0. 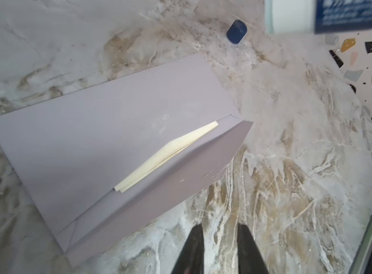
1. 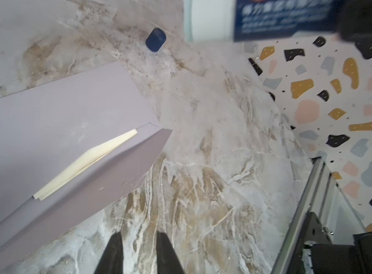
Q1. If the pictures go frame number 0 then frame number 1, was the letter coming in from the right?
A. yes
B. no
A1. A

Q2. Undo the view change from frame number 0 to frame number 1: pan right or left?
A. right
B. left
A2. B

